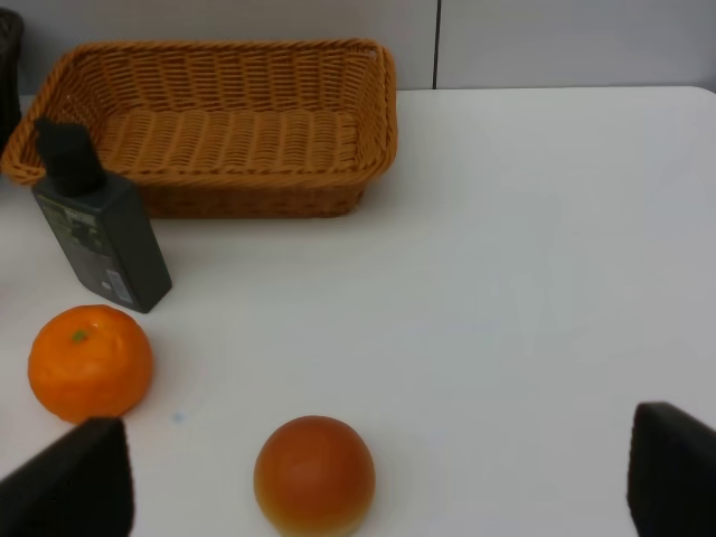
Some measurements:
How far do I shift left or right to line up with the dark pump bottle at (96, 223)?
left 6.5 in
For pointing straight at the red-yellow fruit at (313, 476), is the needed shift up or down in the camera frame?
down
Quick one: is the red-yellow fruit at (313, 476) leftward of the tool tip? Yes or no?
yes
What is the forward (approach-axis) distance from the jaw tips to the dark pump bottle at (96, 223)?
11.9 in
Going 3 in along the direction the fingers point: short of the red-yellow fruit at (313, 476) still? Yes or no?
yes
